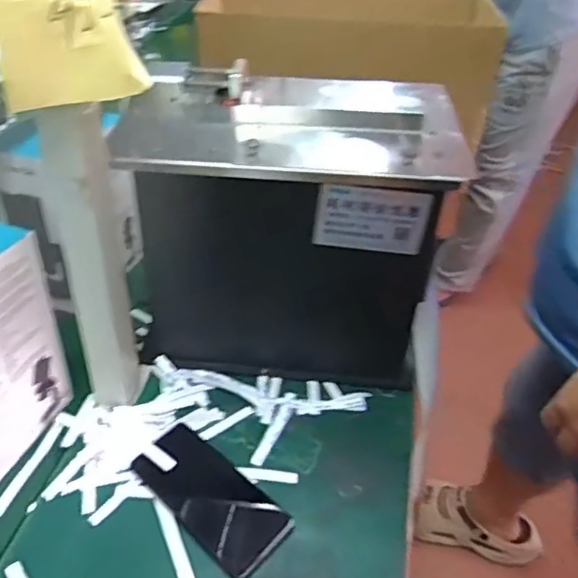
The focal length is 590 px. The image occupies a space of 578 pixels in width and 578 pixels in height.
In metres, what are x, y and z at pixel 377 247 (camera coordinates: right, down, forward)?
(0.084, -0.043, 0.588)

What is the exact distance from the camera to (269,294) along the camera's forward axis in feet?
2.26

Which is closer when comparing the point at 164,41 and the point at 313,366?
the point at 313,366

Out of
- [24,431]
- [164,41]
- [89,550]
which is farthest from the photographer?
[164,41]

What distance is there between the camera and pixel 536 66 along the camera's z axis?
4.843ft

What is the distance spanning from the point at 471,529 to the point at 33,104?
1298 mm

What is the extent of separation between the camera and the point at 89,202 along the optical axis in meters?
0.49

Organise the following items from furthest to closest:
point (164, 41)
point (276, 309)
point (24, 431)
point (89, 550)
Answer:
1. point (164, 41)
2. point (276, 309)
3. point (24, 431)
4. point (89, 550)

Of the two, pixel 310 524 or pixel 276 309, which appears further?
pixel 276 309

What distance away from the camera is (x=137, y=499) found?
587 mm

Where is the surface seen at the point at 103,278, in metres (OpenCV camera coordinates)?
(-0.175, -0.011, 0.545)

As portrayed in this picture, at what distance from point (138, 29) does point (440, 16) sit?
1154 mm

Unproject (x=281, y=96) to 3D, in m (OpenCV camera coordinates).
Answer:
(-0.011, -0.231, 0.690)

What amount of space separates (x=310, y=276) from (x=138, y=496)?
0.28 meters

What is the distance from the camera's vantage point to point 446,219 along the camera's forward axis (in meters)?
1.91

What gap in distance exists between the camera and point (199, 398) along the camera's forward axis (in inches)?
26.97

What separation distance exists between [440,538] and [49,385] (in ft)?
3.50

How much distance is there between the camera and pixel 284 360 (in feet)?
2.39

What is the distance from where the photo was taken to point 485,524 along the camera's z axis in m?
1.44

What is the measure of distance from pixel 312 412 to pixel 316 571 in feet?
0.56

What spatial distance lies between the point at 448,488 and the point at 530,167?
922 mm

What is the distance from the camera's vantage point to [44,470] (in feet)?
1.99

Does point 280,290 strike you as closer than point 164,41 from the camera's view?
Yes
